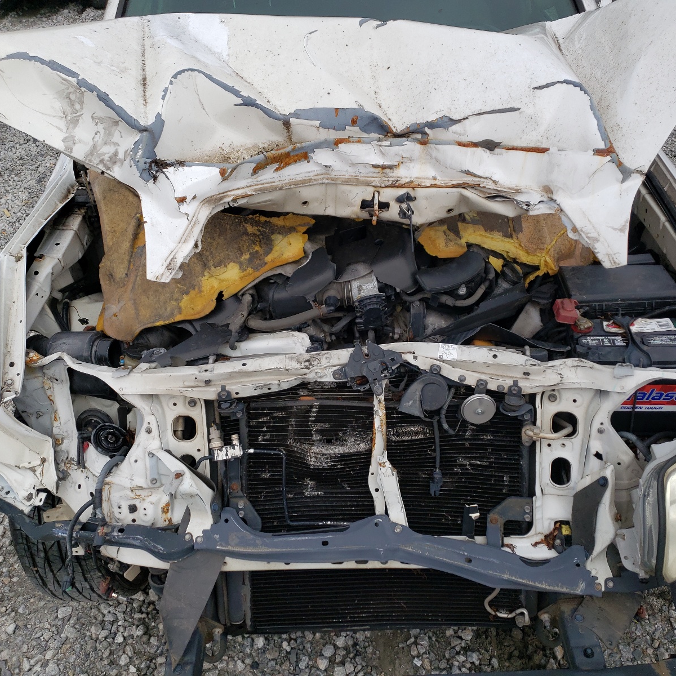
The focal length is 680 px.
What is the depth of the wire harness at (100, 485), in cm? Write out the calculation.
Endpoints: (126, 446), (100, 523)
Actual span ~ 16.9 cm
Span in pixels = sqrt((126 - 100)**2 + (523 - 446)**2) = 81 px
Distance from the camera = focal length * actual span / span in pixels = 680 * 16.9 / 81 = 141.9 cm
